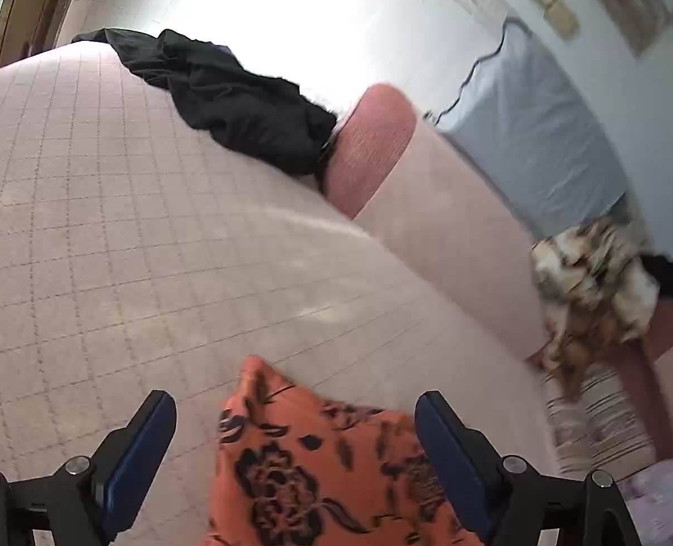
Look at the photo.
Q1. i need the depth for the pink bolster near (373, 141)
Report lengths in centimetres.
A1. 53.6 cm

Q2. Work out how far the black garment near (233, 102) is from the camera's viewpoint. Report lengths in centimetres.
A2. 40.2 cm

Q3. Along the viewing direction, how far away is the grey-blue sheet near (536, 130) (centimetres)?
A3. 61.3 cm

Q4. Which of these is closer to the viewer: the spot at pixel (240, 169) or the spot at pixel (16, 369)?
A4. The spot at pixel (16, 369)

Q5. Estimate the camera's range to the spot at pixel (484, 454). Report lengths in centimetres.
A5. 7.6 cm

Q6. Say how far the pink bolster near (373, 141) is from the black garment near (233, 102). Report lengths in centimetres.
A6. 23.6 cm

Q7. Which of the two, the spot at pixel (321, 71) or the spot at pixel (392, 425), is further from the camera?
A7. The spot at pixel (321, 71)

